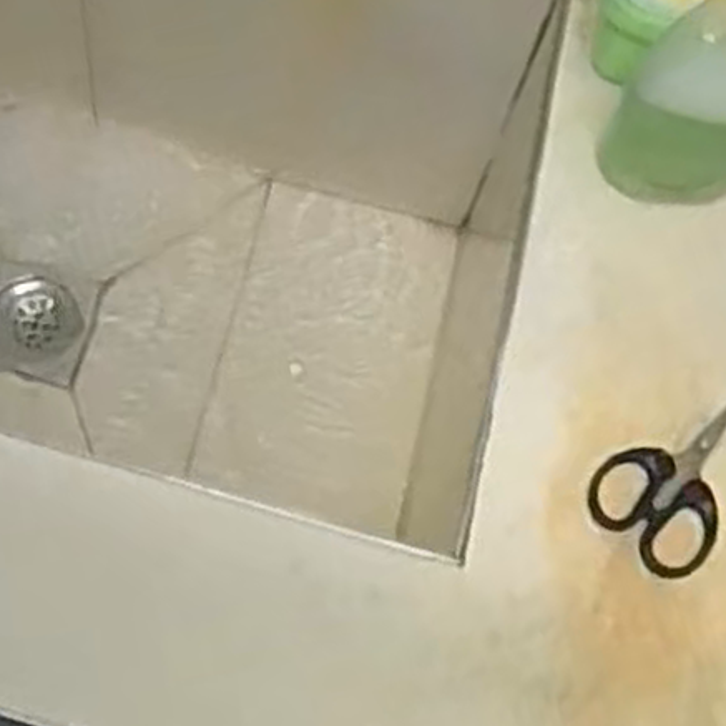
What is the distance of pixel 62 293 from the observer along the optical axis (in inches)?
42.58

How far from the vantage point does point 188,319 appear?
1089mm

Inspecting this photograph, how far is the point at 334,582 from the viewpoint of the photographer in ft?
2.089

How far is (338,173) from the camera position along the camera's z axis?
1109 millimetres

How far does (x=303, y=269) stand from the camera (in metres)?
1.112

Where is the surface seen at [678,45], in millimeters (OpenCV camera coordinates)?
(168, -170, 653)

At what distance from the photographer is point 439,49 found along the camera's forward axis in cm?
91.3

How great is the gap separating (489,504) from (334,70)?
463 millimetres

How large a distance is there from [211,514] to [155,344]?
460mm

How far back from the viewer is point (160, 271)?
1.091 meters

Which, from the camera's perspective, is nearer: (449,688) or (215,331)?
(449,688)

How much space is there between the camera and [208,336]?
108.7cm

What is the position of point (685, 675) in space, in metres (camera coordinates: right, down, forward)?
(0.154, 0.149, 0.640)

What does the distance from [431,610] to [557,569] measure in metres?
0.069

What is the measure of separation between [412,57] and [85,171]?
35.4 cm

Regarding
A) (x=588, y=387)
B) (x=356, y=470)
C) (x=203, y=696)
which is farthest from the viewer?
(x=356, y=470)

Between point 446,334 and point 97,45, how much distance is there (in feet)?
1.320

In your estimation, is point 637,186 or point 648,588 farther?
point 637,186

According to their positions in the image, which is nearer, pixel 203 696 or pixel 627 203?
pixel 203 696

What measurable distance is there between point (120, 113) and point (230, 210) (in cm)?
13.8

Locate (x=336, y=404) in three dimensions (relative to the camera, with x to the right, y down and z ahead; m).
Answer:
(-0.025, 0.035, 1.075)

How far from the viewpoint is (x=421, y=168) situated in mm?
1076

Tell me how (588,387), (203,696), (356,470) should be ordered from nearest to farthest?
(203,696) → (588,387) → (356,470)
